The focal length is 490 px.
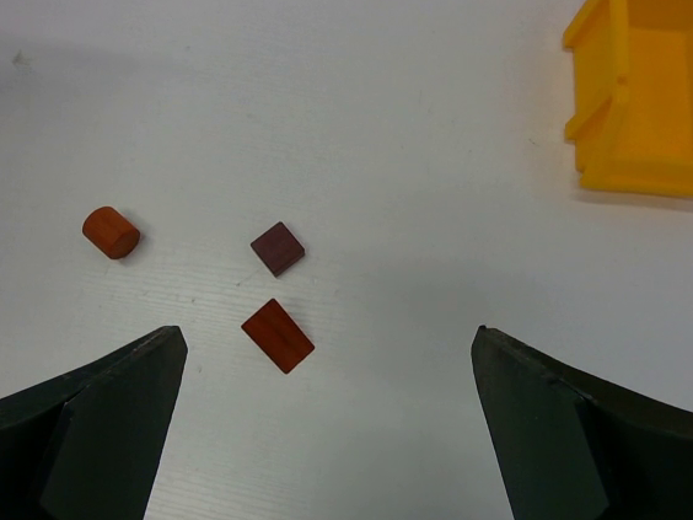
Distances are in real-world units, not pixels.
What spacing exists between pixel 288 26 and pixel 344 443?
1.126ft

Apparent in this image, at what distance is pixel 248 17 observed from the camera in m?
0.42

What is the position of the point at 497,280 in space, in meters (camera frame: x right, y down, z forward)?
(0.114, 0.016, 0.373)

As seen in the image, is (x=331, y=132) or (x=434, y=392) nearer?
(x=434, y=392)

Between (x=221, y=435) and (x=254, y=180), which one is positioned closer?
(x=221, y=435)

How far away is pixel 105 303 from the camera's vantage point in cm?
35.1

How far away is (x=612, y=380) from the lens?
0.36 meters

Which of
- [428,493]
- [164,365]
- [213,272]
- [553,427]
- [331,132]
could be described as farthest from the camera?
[331,132]

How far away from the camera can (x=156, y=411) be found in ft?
0.41

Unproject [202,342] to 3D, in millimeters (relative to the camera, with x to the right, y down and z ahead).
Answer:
(-106, 60, 349)

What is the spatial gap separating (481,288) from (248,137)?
21.8cm

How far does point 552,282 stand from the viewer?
37.5cm

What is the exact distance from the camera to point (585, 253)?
38.2 cm

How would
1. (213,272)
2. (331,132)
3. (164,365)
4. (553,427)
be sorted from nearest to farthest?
1. (553,427)
2. (164,365)
3. (213,272)
4. (331,132)

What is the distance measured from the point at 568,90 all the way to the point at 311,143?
222mm

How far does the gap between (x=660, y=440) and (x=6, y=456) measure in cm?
9.1

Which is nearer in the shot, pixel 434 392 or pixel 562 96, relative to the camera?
pixel 434 392

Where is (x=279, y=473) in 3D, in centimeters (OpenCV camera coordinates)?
(-4.7, 14.9, 33.1)

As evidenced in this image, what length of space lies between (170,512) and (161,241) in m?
0.19

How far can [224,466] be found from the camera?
12.97 inches

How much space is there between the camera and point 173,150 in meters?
0.38

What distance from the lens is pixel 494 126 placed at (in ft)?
1.33

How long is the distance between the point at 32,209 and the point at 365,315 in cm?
27.1
